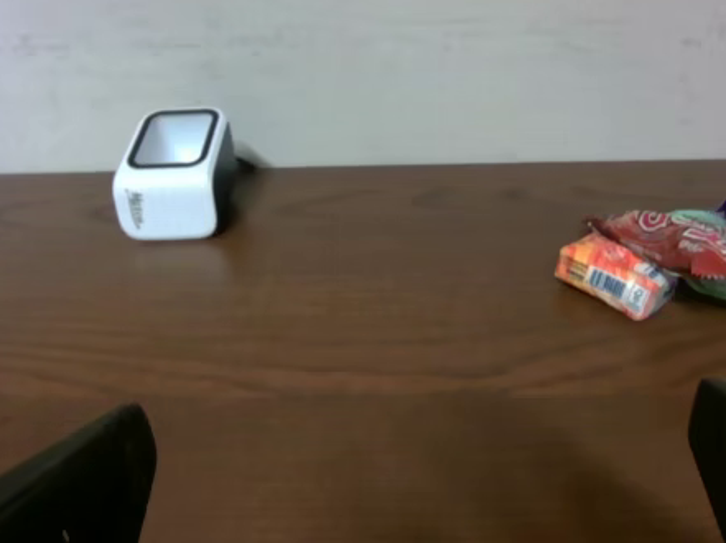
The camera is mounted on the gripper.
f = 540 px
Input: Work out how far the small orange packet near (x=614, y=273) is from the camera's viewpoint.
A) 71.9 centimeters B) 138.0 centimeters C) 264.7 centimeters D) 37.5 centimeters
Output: D
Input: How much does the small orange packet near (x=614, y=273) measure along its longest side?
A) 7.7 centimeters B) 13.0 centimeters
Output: A
